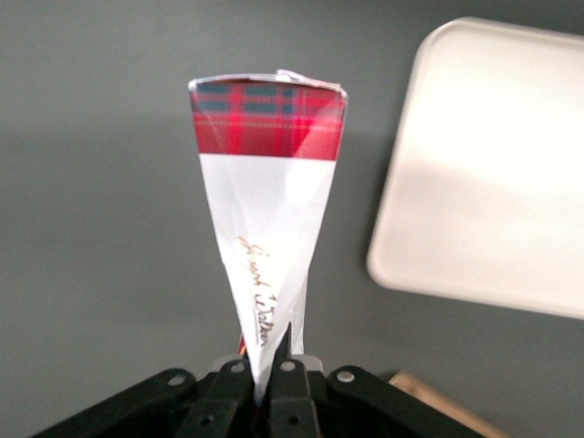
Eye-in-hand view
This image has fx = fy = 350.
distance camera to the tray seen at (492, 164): 35 centimeters.
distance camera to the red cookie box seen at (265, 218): 12 centimeters.
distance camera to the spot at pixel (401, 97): 34 centimeters.
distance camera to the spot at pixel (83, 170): 37 centimeters.
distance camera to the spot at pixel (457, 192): 36 centimeters.
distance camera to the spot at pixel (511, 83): 33 centimeters.
